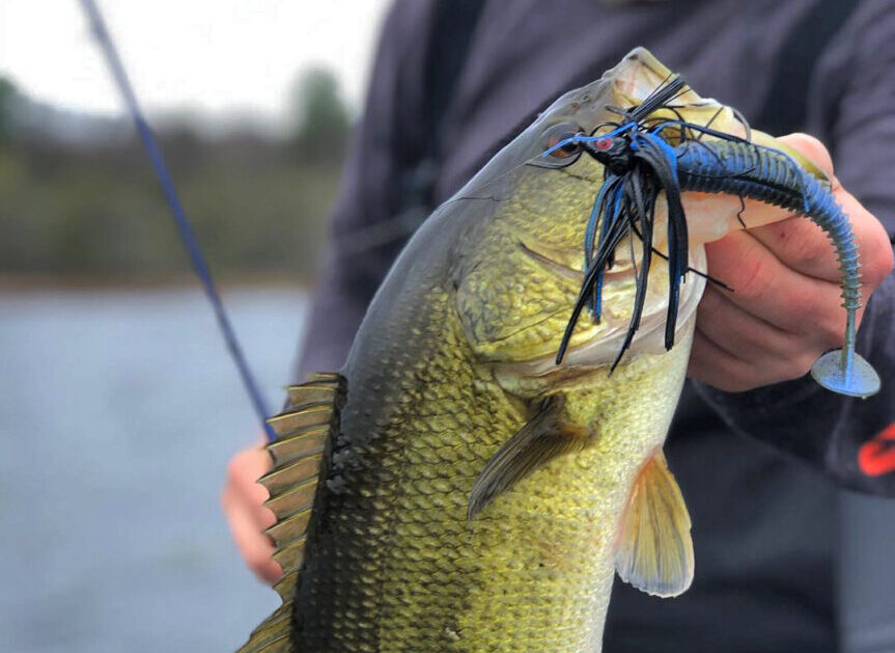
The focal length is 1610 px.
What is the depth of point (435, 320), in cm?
57.6
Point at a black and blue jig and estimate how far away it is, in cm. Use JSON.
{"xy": [700, 171], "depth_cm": 50.6}
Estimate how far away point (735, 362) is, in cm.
61.3
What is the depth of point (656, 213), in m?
0.524
